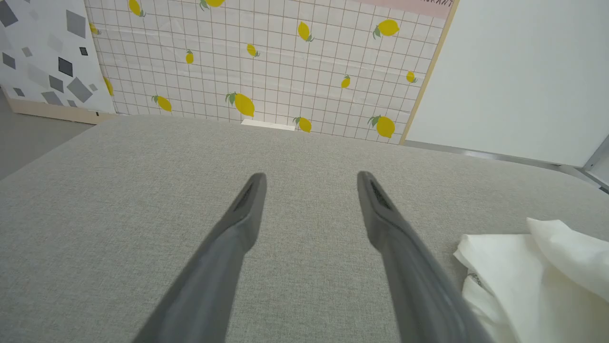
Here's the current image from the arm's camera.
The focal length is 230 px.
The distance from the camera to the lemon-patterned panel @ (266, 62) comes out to 35 inches.
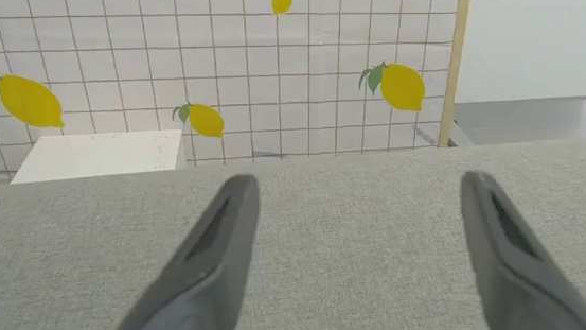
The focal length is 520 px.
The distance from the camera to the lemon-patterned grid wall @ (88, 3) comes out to 31 inches.
